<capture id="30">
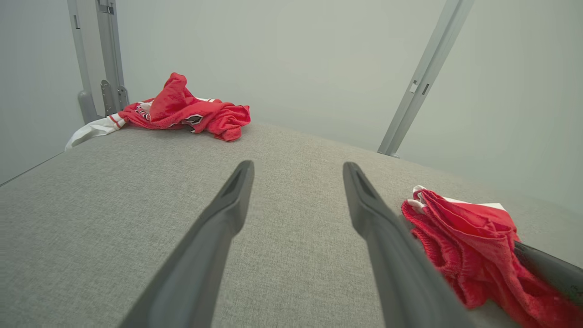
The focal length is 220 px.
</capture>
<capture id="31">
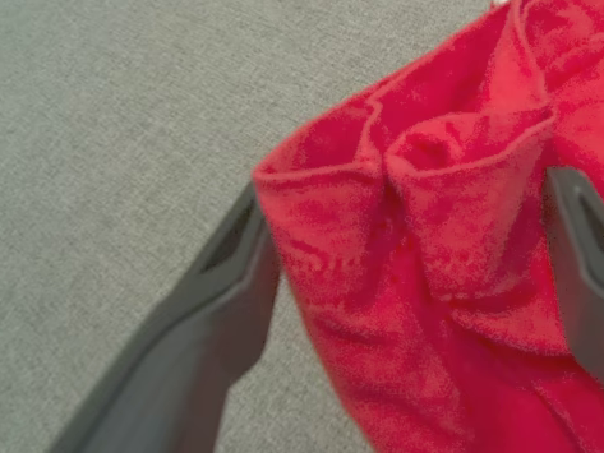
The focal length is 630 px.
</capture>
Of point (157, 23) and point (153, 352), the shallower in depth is point (153, 352).
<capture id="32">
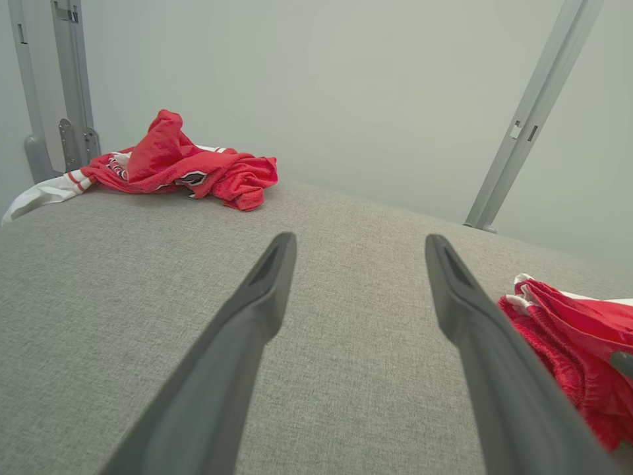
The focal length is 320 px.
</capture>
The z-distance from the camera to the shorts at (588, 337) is 20.1 centimetres.
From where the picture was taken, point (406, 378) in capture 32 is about 22.8 centimetres away.
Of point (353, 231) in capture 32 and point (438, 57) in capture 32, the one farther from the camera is point (438, 57) in capture 32.
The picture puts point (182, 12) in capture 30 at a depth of 66.0 centimetres.
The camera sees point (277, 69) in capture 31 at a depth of 24.5 centimetres.
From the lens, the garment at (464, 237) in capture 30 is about 21.2 centimetres away.
